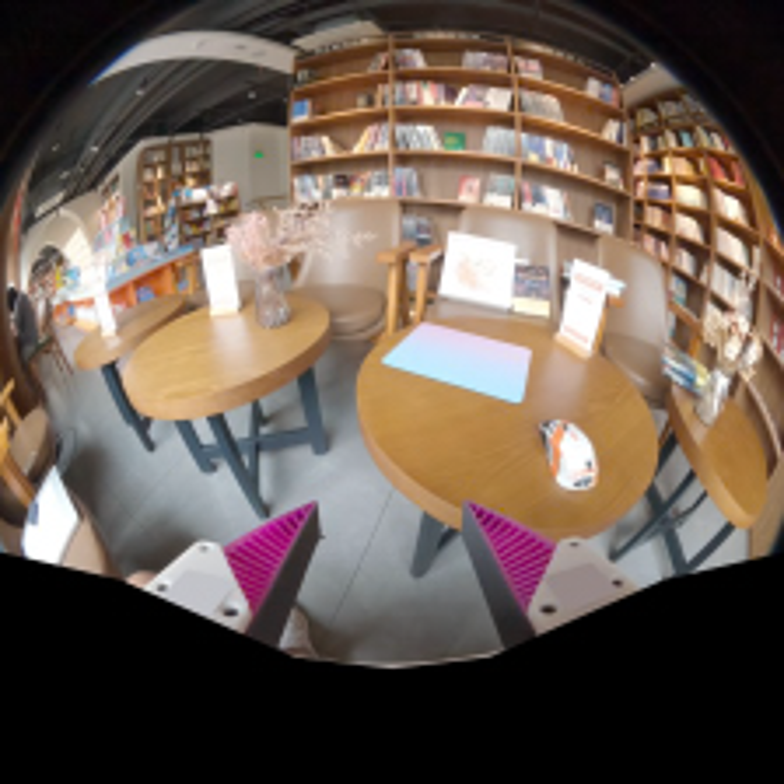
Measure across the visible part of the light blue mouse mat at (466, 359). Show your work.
Actual span: about 26.2 cm
Opposite edges: (402, 342), (527, 377)
Apparent span = sqrt((527 - 402)^2 + (377 - 342)^2) = 130 px
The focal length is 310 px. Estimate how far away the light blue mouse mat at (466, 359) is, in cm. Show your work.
Distance = focal length * actual span / apparent span = 310 * 26.2 / 130 = 62.5 cm
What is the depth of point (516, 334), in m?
0.691
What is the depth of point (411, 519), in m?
0.871
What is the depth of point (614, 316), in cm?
102.2
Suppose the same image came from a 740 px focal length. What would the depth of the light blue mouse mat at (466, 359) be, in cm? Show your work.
Distance = focal length * actual span / apparent span = 740 * 26.2 / 130 = 149.1 cm
